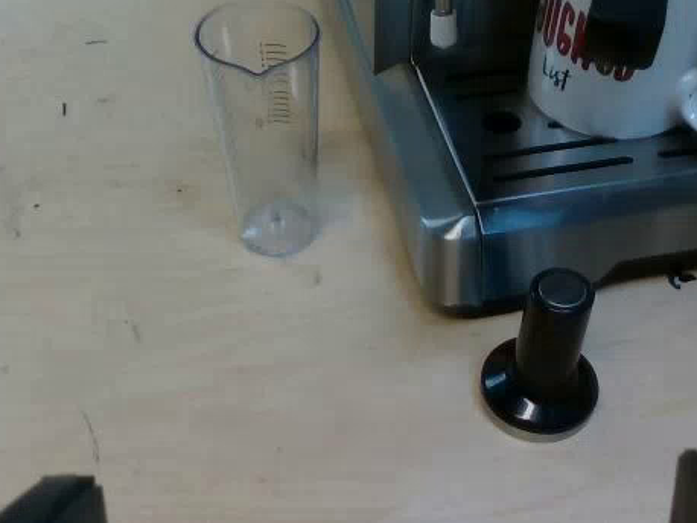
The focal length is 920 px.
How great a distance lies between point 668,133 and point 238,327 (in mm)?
216

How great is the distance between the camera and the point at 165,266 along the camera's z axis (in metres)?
0.448

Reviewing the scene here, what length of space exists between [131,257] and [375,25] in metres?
0.164

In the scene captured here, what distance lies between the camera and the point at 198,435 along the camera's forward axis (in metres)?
0.380

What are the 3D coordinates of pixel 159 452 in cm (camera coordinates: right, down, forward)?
(-7.7, 7.8, 37.4)

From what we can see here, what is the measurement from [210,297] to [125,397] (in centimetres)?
6.6

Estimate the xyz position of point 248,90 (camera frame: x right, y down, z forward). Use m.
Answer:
(-0.040, -0.068, 0.376)

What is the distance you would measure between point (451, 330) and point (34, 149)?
25.3 cm

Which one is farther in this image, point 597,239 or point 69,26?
point 69,26

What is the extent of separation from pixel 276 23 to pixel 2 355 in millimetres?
188

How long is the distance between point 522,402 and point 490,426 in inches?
0.70

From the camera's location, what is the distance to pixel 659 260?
434 millimetres

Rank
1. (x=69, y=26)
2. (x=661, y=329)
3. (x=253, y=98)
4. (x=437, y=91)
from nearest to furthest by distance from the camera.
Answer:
(x=253, y=98) → (x=661, y=329) → (x=437, y=91) → (x=69, y=26)

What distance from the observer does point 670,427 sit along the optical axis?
1.253ft

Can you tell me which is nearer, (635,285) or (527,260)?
(527,260)

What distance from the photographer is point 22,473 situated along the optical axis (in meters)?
0.368

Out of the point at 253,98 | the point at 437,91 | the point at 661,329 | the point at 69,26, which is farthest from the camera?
the point at 69,26

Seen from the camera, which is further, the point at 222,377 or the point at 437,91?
the point at 437,91

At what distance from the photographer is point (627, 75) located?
39.9 cm

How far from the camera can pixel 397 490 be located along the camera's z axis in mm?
361

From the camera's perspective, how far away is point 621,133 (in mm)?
422

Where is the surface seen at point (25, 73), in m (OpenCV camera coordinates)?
(-0.191, -0.110, 0.560)

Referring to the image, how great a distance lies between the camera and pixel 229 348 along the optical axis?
412 millimetres
